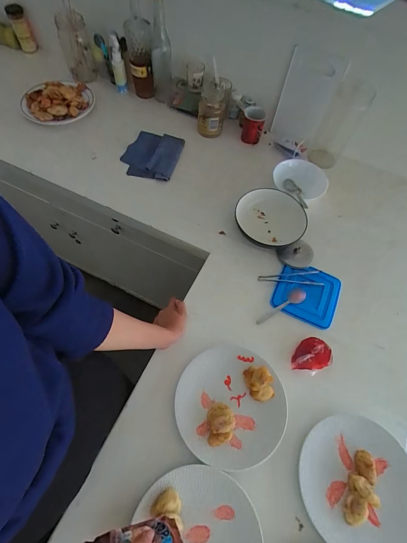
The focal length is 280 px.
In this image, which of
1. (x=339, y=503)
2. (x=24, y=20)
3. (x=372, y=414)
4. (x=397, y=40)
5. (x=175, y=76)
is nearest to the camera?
(x=339, y=503)

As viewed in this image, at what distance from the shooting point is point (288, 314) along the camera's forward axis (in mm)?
615

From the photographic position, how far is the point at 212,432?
1.549 ft

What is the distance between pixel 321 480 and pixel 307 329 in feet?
0.868

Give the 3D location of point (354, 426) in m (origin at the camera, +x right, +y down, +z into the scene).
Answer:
(0.276, 0.284, 0.511)

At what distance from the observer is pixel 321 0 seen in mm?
541

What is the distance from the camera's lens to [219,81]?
0.792 meters

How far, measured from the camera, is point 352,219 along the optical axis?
711 mm

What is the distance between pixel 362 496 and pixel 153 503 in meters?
0.334

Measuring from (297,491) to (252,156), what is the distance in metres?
0.829

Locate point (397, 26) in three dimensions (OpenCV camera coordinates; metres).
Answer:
(0.425, -0.537, 0.614)

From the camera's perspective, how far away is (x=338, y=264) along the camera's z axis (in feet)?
2.251

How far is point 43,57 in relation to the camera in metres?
1.001

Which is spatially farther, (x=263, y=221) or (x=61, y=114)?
(x=61, y=114)

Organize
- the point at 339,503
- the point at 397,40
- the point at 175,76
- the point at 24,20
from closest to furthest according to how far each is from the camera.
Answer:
the point at 339,503 → the point at 397,40 → the point at 175,76 → the point at 24,20

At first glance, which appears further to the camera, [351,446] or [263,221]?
[263,221]

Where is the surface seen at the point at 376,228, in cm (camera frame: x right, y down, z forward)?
(43.2, -10.6, 70.0)

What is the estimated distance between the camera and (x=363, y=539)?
1.449ft

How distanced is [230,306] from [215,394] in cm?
18.3

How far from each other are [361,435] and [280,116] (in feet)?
3.259

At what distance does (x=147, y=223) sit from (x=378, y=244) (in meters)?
0.587

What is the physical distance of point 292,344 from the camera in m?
0.573

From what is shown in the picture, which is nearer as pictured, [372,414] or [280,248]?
[372,414]
